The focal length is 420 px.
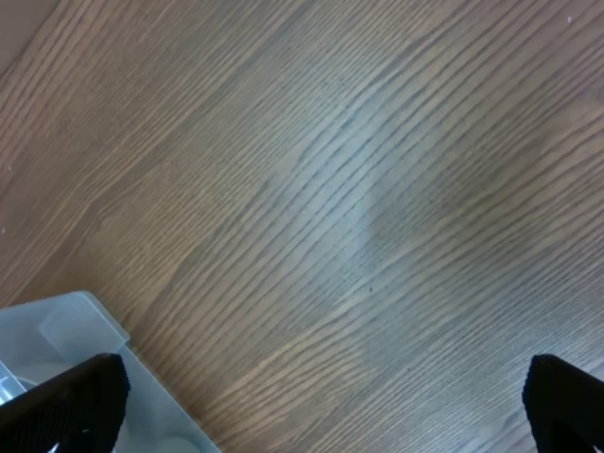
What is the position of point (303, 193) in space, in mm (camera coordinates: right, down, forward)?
(2, -28, 358)

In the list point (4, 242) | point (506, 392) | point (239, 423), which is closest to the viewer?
point (506, 392)

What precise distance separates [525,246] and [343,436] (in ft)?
0.76

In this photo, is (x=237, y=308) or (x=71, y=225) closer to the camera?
(x=237, y=308)

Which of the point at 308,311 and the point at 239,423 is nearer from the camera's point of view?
the point at 308,311

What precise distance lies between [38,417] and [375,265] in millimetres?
301

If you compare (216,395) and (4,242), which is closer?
(216,395)

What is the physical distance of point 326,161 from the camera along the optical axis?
0.35 m

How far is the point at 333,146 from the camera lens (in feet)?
1.14

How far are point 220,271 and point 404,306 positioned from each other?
0.545 feet

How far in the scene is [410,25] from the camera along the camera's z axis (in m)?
0.32

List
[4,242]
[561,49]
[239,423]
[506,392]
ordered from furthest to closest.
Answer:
[4,242] → [239,423] → [506,392] → [561,49]

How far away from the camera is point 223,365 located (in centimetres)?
39.8

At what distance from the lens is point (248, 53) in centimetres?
35.4

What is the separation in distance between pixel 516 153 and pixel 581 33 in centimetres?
9.6

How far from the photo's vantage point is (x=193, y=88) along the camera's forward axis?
1.213 ft

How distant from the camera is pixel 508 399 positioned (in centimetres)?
33.9

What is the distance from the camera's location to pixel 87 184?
0.41 m

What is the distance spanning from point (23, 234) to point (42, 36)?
192mm

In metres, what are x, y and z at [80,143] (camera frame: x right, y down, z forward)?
(-0.208, -0.079, 0.403)

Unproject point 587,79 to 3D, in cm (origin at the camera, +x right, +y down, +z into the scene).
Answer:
(21.1, -10.8, 29.7)

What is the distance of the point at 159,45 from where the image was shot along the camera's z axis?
0.37m

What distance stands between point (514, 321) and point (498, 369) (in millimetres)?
43
